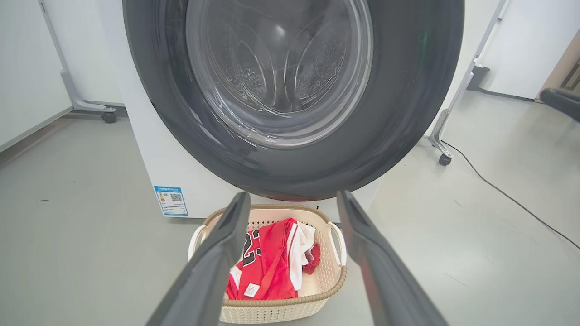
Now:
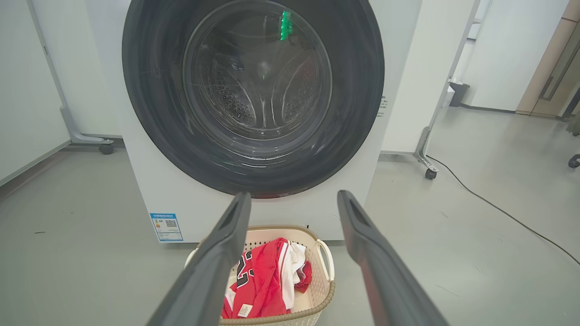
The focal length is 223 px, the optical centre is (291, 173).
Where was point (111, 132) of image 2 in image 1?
[114, 100]
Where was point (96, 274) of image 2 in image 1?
[100, 246]
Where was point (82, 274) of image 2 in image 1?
[85, 245]
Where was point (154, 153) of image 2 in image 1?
[159, 123]
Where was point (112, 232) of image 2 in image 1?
[115, 204]
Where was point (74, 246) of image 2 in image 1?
[77, 217]
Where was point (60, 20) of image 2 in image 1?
out of view
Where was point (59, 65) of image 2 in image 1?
[58, 25]
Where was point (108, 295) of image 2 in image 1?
[112, 267]
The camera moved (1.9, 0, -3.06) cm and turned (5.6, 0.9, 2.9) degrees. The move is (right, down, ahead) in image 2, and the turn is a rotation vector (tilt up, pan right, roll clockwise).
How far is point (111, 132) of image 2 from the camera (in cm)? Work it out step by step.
In image 1: (114, 100)
Lens distortion: too large to triangulate
Depth ≈ 97.2 cm
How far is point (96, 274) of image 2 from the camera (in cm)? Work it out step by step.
In image 1: (100, 246)
Lens distortion: too large to triangulate
Depth ≈ 48.9 cm
